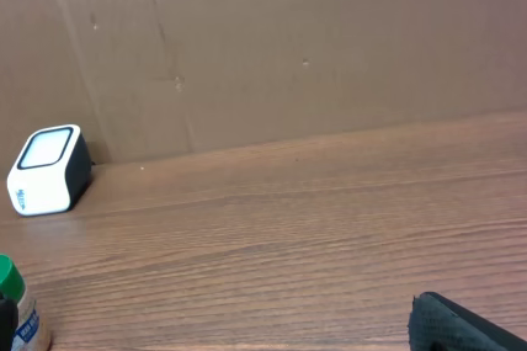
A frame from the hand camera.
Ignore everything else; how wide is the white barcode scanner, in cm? I'd say 11.9 centimeters.
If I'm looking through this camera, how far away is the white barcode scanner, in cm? 54.3 centimeters from the camera.
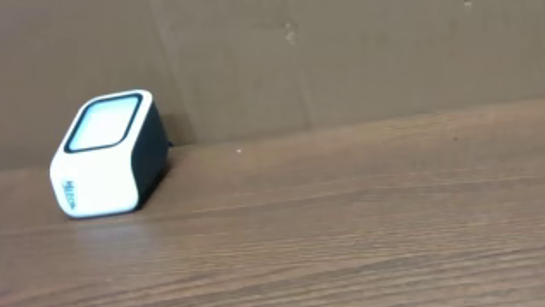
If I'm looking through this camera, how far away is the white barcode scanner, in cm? 54.3 centimeters from the camera.
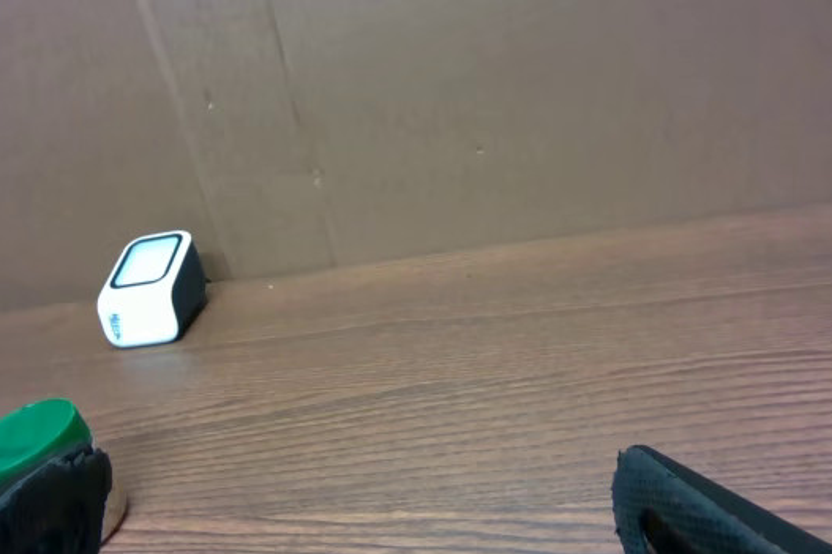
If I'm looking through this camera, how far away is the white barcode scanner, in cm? 54.2 centimeters from the camera.
